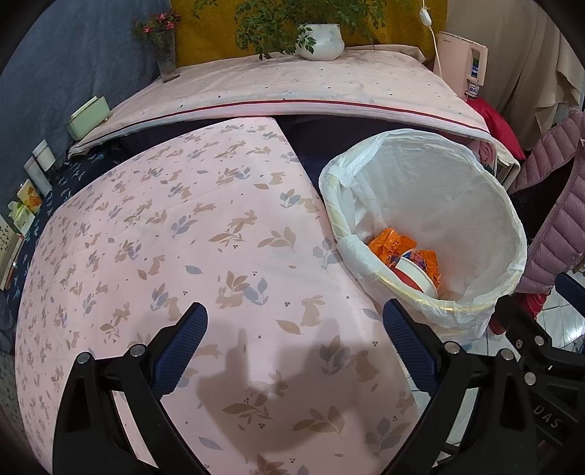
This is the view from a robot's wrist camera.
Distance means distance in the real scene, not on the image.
Prompt: What distance is there between the point at x=287, y=245 and the point at x=219, y=374?
Response: 12.4 cm

Prompt: What distance is there between the point at x=359, y=398 and the point at x=338, y=254?
Response: 11.7 cm

Prompt: What distance is there between the point at x=309, y=128 and the point at x=126, y=321?
Response: 53.5 cm

Prompt: Which is at less depth: the point at x=309, y=128 or the point at x=338, y=254?
Response: the point at x=338, y=254

Prompt: Does the camera see the point at x=413, y=70 at a greater distance than the point at x=126, y=321?
Response: yes

Prompt: Of the point at x=359, y=398 and the point at x=287, y=245, which is a longer way from the camera?
Response: the point at x=287, y=245

